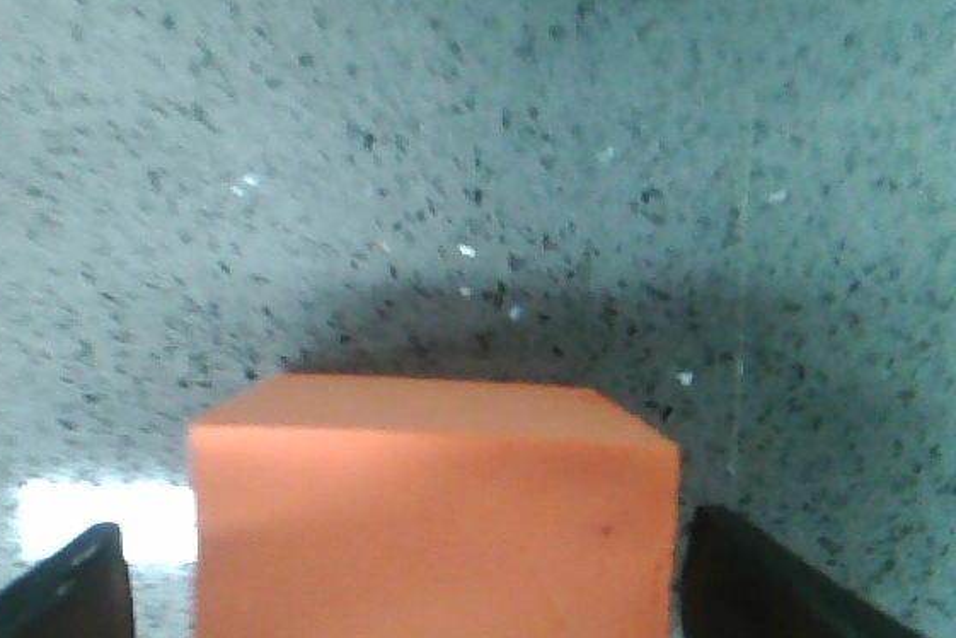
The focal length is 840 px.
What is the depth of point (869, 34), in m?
0.156
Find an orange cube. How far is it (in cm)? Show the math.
Pixel: (435, 556)
Edges: (198, 575), (670, 575)
Span in pixels = 670 − 198 = 472 px
Actual span ≈ 5.9 cm
Depth = focal length × actual span ÷ span in pixels = 840 × 5.9 ÷ 472 = 10.5 cm
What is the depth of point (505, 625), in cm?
10.5
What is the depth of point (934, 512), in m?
0.162
